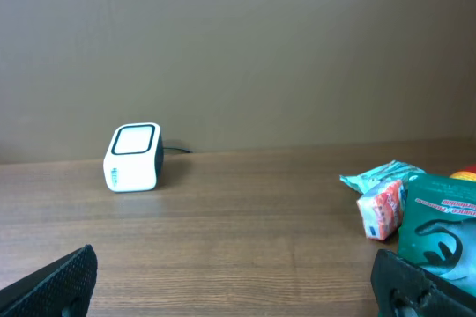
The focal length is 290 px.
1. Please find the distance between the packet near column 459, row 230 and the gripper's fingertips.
32.6 centimetres
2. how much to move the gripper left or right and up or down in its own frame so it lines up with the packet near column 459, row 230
24.3 centimetres right; 12.8 centimetres down
